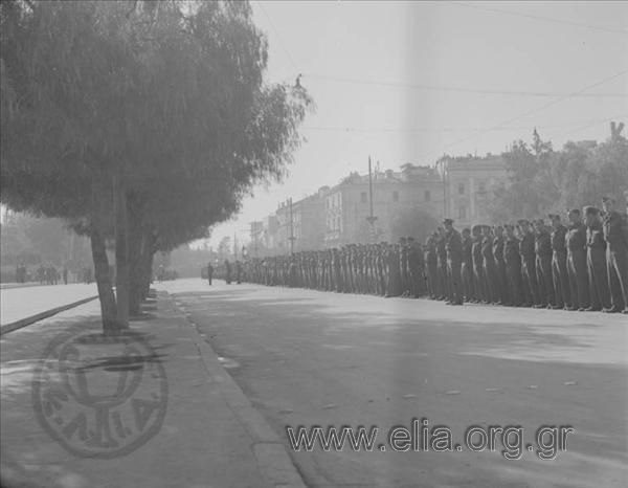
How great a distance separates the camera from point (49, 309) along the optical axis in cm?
2491

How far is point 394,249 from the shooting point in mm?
28969

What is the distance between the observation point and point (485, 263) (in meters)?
21.0

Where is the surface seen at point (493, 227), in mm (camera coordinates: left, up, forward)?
(-4809, 435, 21875)

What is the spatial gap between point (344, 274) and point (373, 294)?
5102 mm

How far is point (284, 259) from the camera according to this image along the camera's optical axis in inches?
2138

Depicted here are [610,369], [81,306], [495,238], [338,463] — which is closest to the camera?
[338,463]

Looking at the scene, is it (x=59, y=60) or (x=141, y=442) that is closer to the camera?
(x=141, y=442)

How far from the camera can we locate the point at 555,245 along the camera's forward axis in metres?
18.0

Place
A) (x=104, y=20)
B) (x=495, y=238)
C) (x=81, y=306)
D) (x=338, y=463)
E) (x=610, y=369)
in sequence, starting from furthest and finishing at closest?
(x=81, y=306)
(x=495, y=238)
(x=104, y=20)
(x=610, y=369)
(x=338, y=463)

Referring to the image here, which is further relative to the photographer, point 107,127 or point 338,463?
point 107,127

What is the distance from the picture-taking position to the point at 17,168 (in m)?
12.1

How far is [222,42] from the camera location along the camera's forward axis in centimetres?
1264

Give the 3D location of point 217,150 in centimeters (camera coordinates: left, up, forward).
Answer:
(152, 147, 1281)

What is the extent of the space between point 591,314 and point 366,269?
16.9 m

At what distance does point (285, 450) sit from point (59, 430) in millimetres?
1963

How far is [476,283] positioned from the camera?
2206cm

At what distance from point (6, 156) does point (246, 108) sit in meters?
4.04

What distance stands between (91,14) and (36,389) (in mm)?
4745

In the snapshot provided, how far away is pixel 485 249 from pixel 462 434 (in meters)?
15.5

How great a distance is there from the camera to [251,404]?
282 inches

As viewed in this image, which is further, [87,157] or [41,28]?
[87,157]

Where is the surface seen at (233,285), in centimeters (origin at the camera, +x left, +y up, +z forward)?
(672, -347, 6856)
